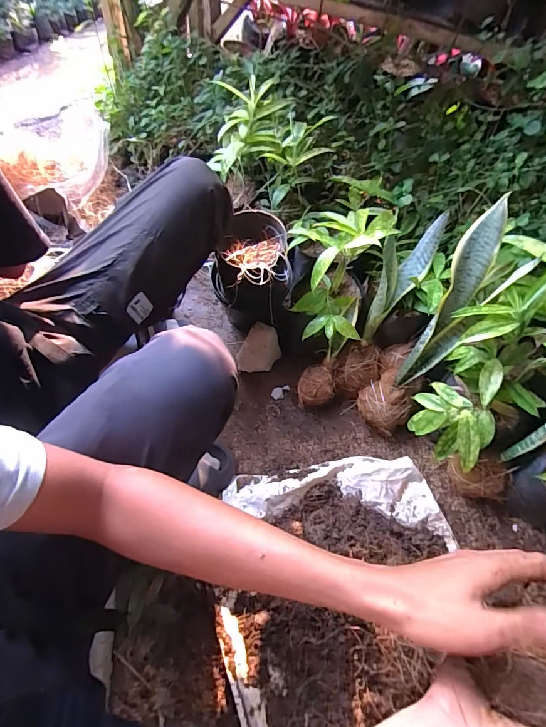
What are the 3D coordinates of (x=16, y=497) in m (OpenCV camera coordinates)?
(-0.188, 0.098, 0.284)

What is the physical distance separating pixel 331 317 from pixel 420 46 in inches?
24.58

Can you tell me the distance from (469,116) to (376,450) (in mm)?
742

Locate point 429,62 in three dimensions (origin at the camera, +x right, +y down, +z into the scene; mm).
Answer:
(325, -630, 804)

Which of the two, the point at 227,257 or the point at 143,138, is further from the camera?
the point at 143,138

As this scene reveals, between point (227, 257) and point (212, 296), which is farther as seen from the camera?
point (212, 296)

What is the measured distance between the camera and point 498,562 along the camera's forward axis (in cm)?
30.8

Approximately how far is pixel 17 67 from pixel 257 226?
4.877 ft

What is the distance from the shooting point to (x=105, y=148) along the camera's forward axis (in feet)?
3.526

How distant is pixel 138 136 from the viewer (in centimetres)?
108.9

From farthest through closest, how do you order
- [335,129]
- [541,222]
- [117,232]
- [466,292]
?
[335,129] → [541,222] → [466,292] → [117,232]

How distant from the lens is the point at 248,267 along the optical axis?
0.691 meters

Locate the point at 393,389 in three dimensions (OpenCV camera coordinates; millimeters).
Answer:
(235, 48, 776)

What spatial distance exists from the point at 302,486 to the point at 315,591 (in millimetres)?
419

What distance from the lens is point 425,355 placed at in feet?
2.420

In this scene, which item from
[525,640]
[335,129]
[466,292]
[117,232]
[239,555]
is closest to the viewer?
[525,640]

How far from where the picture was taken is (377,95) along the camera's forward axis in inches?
34.33

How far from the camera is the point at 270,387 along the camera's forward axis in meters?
0.873

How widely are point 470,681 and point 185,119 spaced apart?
1213 millimetres

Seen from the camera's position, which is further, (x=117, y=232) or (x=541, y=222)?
(x=541, y=222)

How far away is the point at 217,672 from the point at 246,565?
43.6cm

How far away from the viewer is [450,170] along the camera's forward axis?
842mm

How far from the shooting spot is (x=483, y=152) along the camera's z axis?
794mm
